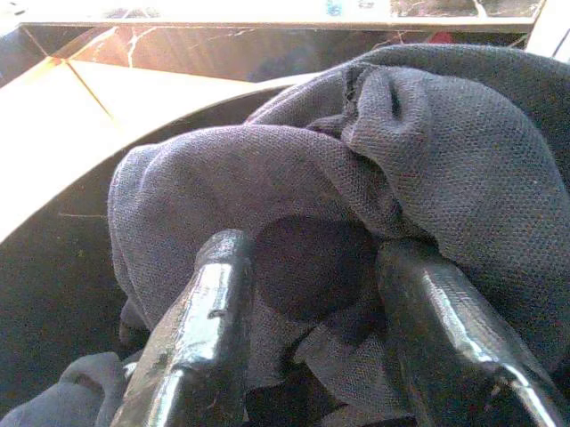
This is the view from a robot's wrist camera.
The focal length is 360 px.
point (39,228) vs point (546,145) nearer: Point (546,145).
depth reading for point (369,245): 0.117 m.
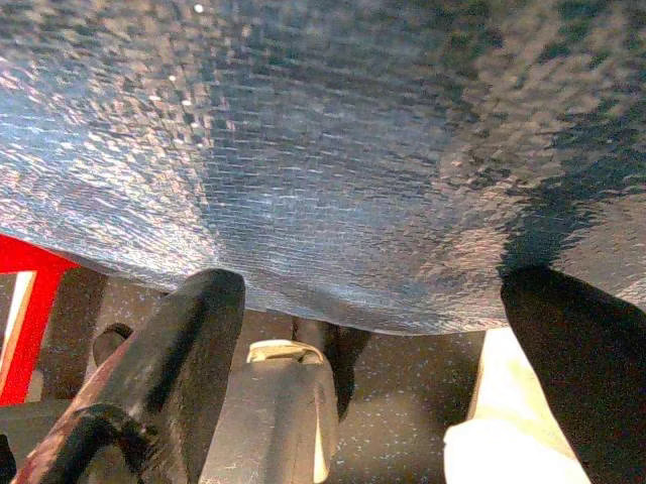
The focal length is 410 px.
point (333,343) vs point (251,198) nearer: Point (251,198).
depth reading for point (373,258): 0.096 m.
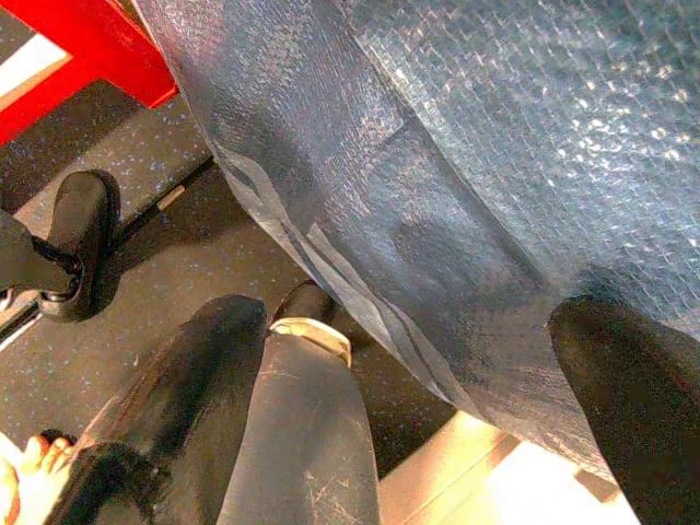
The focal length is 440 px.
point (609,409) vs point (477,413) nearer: Point (609,409).
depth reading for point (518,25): 0.071 m.
